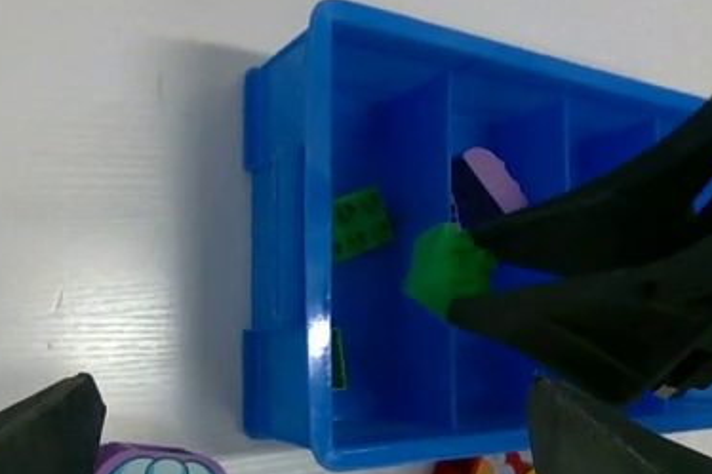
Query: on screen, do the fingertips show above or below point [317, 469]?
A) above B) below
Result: A)
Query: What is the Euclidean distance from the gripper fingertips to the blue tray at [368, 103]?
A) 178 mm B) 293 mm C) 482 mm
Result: B)
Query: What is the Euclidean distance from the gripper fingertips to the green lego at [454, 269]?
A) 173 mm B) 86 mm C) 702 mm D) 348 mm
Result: A)
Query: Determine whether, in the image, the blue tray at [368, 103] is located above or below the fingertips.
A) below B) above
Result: B)
